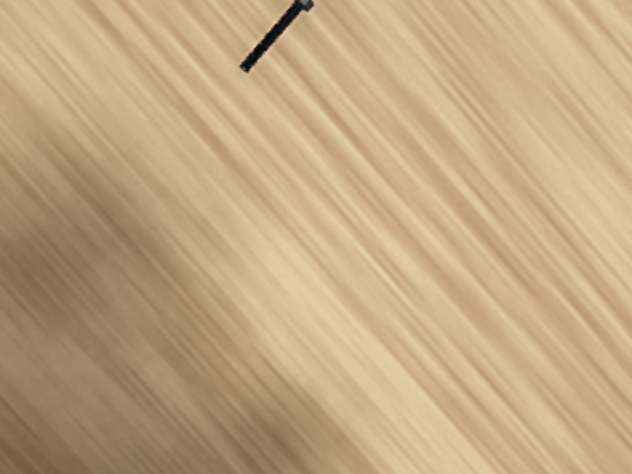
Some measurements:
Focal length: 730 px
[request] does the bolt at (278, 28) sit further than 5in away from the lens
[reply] Yes
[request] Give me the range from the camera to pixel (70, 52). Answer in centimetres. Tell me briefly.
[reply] The camera is separated from pixel (70, 52) by 18.1cm.
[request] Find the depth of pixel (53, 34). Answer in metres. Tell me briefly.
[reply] The range from the camera to pixel (53, 34) is 0.181m.
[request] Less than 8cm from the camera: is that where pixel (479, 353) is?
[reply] No
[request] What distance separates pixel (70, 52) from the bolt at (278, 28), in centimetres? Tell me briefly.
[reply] Between pixel (70, 52) and the bolt at (278, 28), the distance is 5.2cm.
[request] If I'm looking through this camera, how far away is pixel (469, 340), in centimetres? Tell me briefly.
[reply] From the viewpoint of this photo, pixel (469, 340) is 18.8cm away.
